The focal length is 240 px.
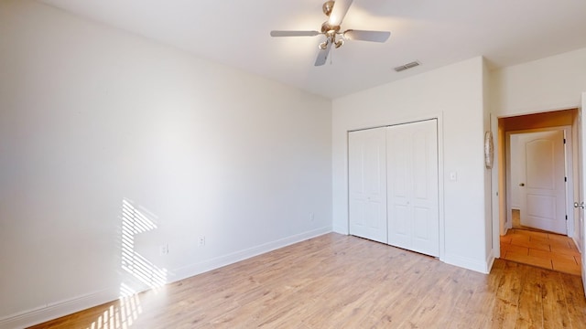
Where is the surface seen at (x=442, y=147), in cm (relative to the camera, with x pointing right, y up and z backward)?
(206, 23, -334)

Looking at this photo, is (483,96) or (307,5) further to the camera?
(483,96)

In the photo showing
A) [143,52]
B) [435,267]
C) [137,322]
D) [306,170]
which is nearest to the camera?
[137,322]

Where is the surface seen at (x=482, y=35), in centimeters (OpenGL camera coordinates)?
(198, 136, -253)

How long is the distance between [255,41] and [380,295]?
2.99 metres

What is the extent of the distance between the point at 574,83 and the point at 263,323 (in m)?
4.31

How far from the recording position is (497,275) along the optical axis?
9.39 feet

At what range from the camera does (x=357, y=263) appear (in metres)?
3.24

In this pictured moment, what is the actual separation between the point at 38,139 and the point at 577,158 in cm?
633

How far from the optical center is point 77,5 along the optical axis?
2113mm

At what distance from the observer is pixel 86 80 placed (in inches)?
89.4

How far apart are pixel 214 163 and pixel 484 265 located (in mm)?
3584

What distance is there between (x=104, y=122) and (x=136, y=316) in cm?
184

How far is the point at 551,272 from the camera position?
2898 millimetres

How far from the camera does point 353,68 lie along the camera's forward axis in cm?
338

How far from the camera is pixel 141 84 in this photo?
2.59 metres

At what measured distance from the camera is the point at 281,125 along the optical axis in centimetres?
394

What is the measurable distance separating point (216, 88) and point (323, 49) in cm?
157

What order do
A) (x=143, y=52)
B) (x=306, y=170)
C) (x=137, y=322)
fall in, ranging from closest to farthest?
(x=137, y=322) → (x=143, y=52) → (x=306, y=170)

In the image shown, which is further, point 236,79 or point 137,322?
point 236,79

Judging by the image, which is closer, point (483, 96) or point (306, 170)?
point (483, 96)

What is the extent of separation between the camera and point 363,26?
2.36m

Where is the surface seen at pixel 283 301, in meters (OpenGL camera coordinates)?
(-0.09, -1.34, -2.36)
